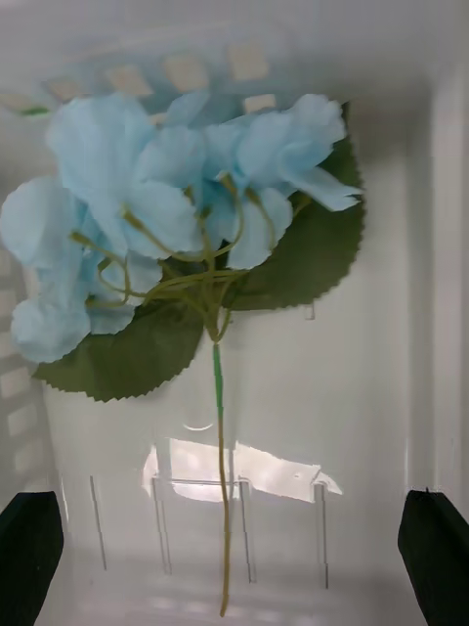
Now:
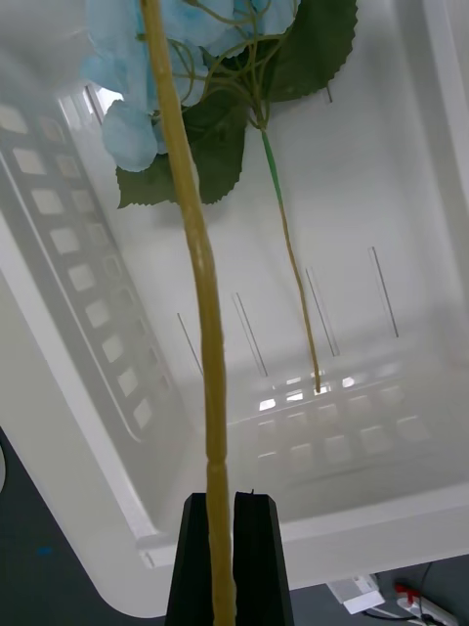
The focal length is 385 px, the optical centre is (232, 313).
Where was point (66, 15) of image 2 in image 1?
[34, 156]
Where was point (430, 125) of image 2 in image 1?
[418, 387]
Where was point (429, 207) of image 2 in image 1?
[397, 469]
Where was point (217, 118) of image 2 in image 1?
[176, 301]
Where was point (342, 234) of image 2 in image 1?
[290, 461]
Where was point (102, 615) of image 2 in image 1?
out of view
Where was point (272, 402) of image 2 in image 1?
[169, 604]
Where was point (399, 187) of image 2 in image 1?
[367, 435]
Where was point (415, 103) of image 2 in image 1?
[408, 354]
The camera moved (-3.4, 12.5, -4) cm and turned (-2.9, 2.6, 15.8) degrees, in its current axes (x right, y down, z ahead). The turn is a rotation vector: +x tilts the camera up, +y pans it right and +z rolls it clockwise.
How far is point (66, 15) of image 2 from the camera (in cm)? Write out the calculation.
Same point in image 1: (34, 156)
Lens distortion: too large to triangulate
Depth by eye ≈ 23.8 cm
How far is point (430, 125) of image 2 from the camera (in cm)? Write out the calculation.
Same point in image 1: (418, 387)
Lens distortion: small
Without the rotation = (418, 387) rotated by (2.9, -2.6, -15.8) degrees = (406, 316)
Parallax in y = 316 - 125 = 191 px
Pixels from centre = 316 - 313 = 3 px
Depth = (focal length * move down - pixels from centre * move ahead) / parallax = (385 * 12.5 - 3 * (-4)) / 191 = (4812.5 - (-12)) / 191 = 4824.5 / 191 = 25.3 cm
